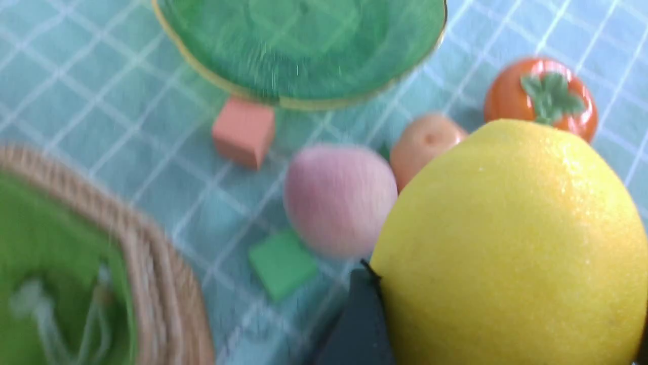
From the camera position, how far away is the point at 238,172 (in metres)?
0.347

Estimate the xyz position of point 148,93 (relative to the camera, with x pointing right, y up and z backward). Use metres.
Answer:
(-0.142, 0.075, -0.363)

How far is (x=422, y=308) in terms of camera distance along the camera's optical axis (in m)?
0.086

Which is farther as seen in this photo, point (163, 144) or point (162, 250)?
point (163, 144)

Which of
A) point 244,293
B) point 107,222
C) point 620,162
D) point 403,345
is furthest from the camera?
point 620,162

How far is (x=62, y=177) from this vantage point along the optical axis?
203mm

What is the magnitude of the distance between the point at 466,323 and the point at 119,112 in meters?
0.344

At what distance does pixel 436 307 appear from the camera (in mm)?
84

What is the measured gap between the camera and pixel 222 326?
0.309 metres

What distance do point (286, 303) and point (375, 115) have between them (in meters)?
0.173

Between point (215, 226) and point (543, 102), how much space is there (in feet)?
0.861

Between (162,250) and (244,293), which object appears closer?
(162,250)

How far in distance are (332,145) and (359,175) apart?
0.103 m

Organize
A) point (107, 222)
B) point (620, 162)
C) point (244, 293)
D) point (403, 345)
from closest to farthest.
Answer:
point (403, 345) < point (107, 222) < point (244, 293) < point (620, 162)

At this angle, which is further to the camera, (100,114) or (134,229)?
(100,114)

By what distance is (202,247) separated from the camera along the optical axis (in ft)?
1.079

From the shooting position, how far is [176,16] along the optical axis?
0.359 metres

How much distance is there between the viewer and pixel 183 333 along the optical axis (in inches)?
7.66

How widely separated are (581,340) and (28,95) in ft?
1.316

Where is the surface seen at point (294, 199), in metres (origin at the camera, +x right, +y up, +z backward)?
(-0.020, -0.007, -0.277)

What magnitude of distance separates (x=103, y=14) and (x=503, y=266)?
403mm

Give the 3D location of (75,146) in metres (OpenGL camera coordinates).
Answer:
(-0.190, 0.032, -0.346)

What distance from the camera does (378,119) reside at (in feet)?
1.274
